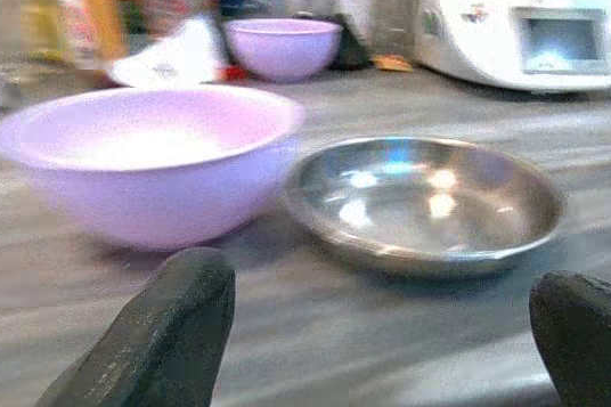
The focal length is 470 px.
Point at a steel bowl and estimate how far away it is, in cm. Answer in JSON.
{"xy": [423, 201], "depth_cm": 30.7}
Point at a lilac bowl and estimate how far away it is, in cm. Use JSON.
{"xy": [148, 154], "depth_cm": 29.7}
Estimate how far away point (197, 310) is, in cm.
7.7
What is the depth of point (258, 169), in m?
0.228
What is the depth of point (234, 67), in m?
0.618
